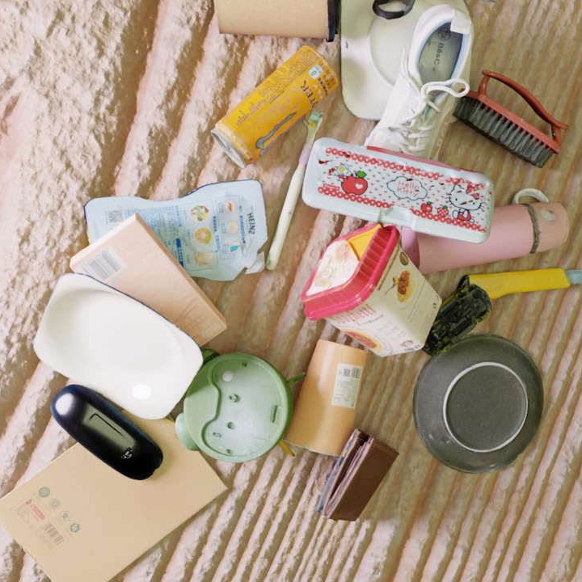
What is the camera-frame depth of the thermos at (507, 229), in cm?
89.8
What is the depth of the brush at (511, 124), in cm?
89.0
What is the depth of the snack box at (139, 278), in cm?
79.2
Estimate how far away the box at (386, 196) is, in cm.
78.9
